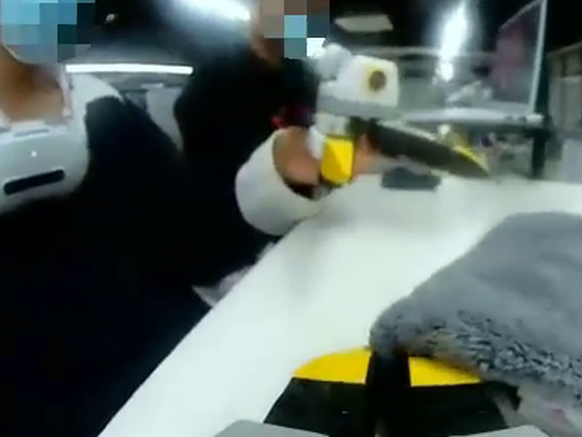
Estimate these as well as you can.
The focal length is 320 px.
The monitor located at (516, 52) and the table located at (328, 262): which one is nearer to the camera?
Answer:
the table
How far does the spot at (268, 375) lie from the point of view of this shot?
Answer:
approximately 17.4 centimetres
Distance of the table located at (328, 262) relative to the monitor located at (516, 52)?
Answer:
approximately 61.7 centimetres
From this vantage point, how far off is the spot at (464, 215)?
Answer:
approximately 39.0 centimetres
